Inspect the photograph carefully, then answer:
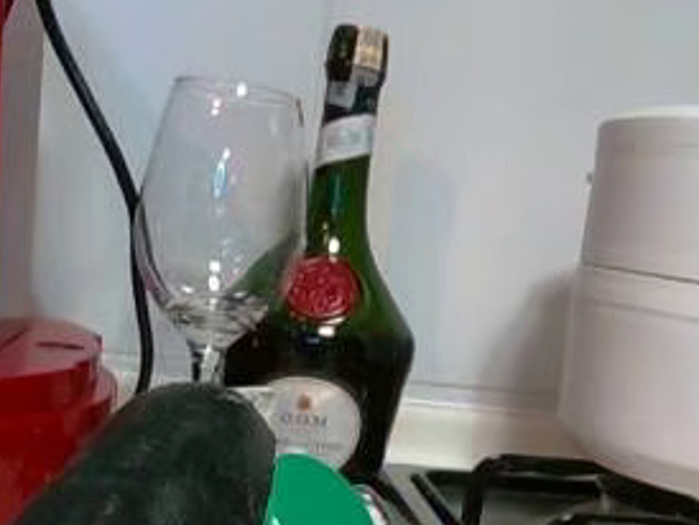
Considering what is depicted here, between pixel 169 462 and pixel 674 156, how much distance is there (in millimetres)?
396

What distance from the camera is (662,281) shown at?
0.438 m

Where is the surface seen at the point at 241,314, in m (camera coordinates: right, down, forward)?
(-0.049, 0.025, 0.479)

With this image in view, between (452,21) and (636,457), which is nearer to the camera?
(636,457)

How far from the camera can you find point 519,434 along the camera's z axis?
636 mm

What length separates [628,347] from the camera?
1.487 feet

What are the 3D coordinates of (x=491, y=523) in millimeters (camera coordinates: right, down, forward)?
(64, 120, 457)

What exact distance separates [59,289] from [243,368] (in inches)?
5.23

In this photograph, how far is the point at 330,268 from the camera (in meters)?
0.514

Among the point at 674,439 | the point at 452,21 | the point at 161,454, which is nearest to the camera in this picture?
the point at 161,454

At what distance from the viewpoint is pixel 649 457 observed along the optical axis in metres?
0.446

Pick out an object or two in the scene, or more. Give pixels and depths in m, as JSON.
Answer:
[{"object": "dark bottle", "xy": [322, 245], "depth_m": 0.519}]

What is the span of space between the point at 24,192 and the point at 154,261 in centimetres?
7.2

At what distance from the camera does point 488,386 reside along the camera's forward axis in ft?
2.082

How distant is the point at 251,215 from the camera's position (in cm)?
47.4

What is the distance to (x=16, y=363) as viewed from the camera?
17.05 inches

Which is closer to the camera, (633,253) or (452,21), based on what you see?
(633,253)

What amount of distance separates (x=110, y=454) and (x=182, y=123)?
390mm
